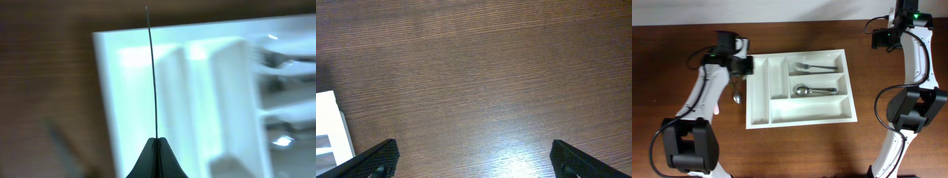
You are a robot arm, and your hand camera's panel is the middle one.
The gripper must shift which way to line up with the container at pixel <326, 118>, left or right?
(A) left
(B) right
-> (A)
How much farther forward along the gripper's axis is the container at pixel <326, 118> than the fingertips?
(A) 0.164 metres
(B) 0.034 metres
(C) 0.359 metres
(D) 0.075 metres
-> (D)
